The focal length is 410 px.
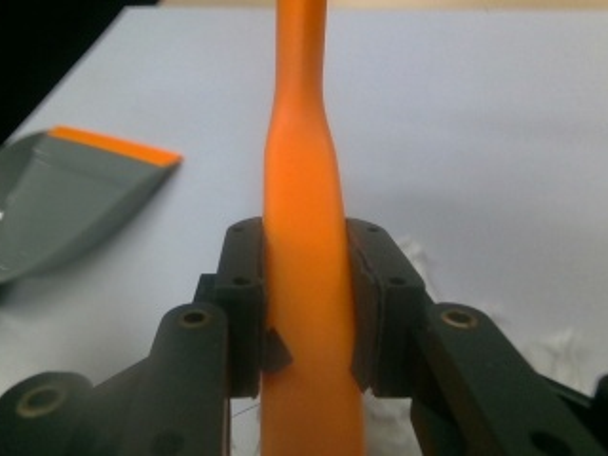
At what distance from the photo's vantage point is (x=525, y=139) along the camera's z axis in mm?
218

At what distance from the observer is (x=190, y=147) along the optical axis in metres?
0.299

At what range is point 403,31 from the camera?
28.9cm

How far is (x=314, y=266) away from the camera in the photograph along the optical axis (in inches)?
3.57

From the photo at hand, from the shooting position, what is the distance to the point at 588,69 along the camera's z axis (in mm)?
228

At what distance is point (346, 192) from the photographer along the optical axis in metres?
0.235

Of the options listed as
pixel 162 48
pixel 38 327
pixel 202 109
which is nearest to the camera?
pixel 38 327

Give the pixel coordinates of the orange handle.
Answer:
(306, 236)

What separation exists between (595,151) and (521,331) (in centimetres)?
9.6

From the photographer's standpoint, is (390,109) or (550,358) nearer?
(550,358)

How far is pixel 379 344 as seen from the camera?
0.078m

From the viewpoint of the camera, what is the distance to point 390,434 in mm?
168

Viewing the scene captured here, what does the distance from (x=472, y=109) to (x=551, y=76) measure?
4.2cm

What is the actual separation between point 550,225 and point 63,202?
321 mm

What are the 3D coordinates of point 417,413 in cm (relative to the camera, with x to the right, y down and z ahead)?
(2.0, 3.3, 7.6)

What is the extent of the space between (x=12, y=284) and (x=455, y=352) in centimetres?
32.5

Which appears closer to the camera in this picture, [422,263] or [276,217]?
[276,217]

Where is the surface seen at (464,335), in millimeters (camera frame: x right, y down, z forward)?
(25, 17, 67)
